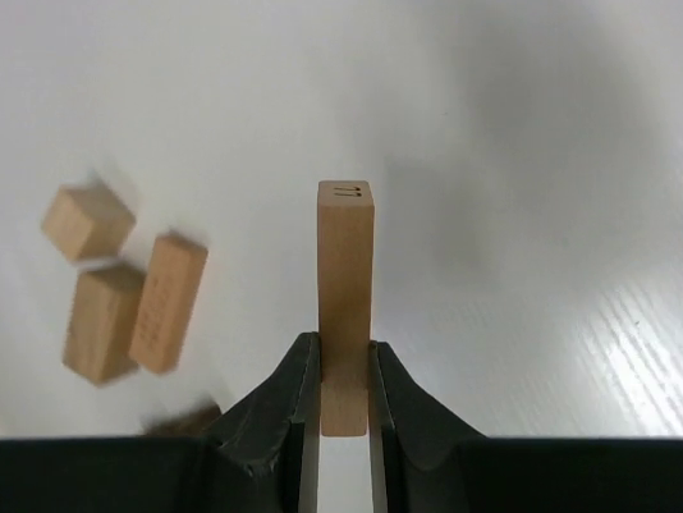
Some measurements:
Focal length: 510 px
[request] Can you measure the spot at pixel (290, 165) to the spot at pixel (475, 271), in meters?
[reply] 0.099 meters
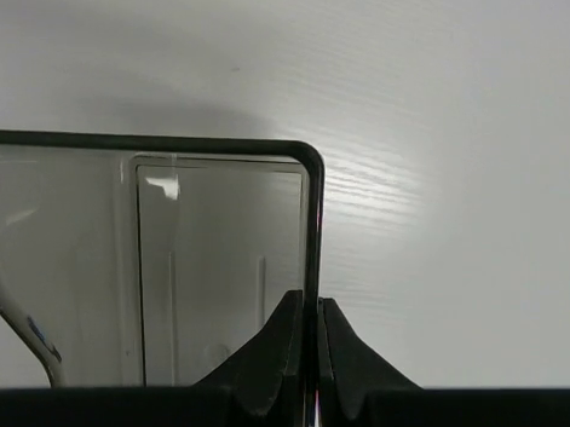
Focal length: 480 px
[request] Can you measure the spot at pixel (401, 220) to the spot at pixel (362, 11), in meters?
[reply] 0.116 meters
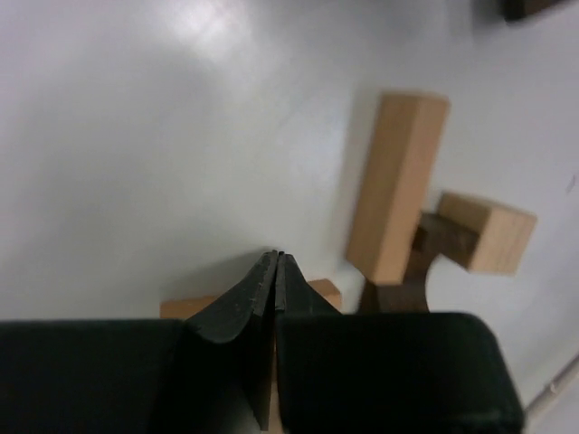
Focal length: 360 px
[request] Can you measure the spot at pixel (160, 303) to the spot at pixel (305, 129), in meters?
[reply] 0.090 meters
